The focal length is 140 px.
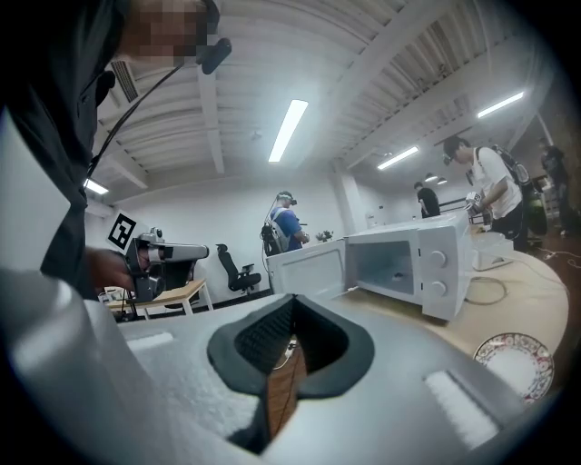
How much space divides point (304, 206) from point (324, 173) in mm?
1151

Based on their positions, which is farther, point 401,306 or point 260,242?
point 260,242

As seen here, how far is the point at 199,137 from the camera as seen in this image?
5.560ft

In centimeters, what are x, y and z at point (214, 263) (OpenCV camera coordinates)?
(-150.2, 64.5, 234.8)

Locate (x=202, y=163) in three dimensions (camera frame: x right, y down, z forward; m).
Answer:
(-1.886, -1.362, 2.376)

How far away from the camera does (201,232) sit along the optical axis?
2.331m

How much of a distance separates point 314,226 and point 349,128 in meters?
2.202

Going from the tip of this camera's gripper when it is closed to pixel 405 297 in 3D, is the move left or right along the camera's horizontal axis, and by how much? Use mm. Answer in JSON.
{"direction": "right", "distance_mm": 362}

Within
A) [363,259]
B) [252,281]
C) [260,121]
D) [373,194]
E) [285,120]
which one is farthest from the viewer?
[373,194]

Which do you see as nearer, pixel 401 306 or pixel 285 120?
pixel 401 306

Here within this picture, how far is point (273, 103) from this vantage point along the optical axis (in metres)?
1.491

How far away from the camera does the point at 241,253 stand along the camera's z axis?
2543 mm

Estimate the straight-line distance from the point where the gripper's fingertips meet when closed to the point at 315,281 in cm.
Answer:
45.5

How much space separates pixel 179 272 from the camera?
204mm

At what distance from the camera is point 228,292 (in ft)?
7.754

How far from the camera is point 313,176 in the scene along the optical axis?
328.0 centimetres

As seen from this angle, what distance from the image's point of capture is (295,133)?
219.4 cm

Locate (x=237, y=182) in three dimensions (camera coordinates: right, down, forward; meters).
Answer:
(-1.177, -0.990, 2.648)

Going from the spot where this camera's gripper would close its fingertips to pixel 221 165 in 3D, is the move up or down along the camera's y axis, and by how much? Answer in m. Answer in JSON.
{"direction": "up", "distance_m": 1.241}

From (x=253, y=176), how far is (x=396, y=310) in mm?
3047

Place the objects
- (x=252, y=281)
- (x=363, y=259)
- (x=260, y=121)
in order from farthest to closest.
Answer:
(x=252, y=281) → (x=260, y=121) → (x=363, y=259)

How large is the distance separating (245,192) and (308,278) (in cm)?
260.0

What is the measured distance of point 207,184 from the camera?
2.435 m

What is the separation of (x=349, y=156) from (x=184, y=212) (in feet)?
13.022

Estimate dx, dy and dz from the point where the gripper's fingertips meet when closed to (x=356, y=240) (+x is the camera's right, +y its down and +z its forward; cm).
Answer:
(25.4, -1.1, 41.1)

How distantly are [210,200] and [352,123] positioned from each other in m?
3.101

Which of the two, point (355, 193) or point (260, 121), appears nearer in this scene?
point (260, 121)
